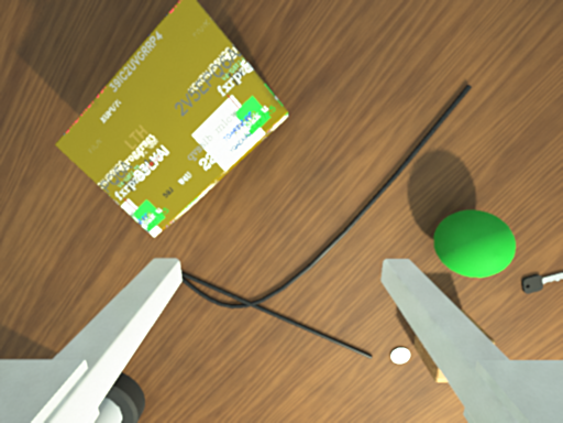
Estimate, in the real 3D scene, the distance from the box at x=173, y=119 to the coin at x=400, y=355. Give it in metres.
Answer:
It comes to 0.32 m.
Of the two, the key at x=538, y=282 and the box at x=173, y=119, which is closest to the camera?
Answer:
It looks like the box is nearer.
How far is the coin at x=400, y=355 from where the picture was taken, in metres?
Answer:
About 0.29 m from the camera.
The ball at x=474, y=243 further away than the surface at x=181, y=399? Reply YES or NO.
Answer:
NO
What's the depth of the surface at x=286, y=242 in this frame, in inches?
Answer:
It's about 10 in away.
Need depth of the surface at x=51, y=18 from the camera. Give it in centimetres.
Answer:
About 21 cm from the camera.
